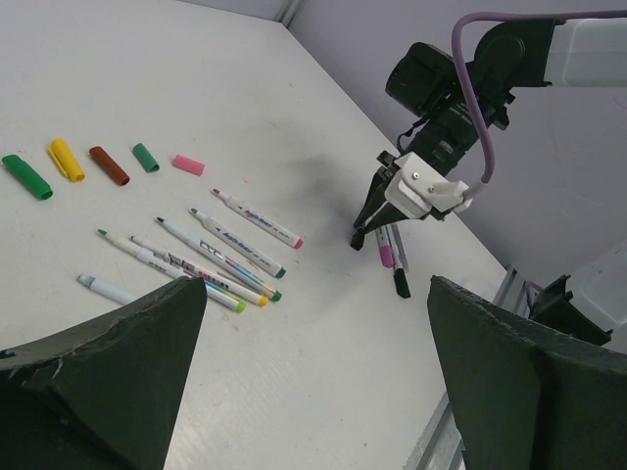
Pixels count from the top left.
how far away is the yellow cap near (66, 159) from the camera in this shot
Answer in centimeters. Roughly 32.6 centimeters from the viewpoint.
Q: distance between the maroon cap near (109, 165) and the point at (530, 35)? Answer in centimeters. I get 40.5 centimeters.
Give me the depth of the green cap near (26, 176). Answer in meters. 0.298 meters.
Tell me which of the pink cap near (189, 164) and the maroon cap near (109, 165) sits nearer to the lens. Closer: the maroon cap
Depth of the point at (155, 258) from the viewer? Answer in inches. Looks like 12.5 inches.
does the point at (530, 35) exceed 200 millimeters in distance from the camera Yes
